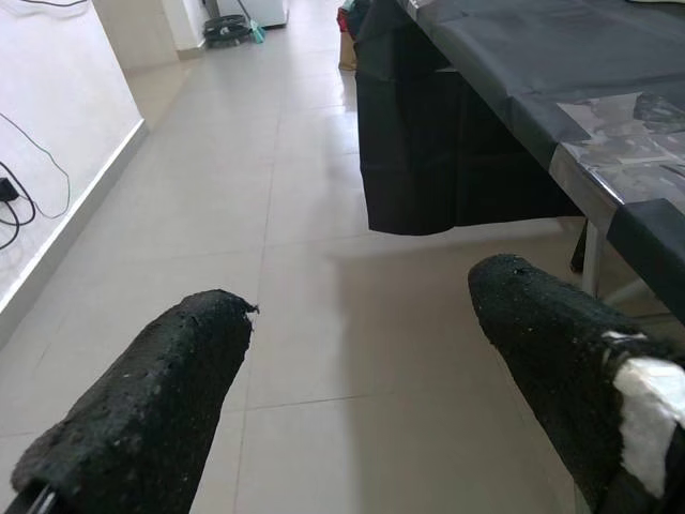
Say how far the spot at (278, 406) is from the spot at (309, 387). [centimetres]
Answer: 7.6 cm
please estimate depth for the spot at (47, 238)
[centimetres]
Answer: 133.7 cm
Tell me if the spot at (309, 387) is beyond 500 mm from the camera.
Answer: yes
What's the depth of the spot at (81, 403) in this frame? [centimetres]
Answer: 6.1 cm
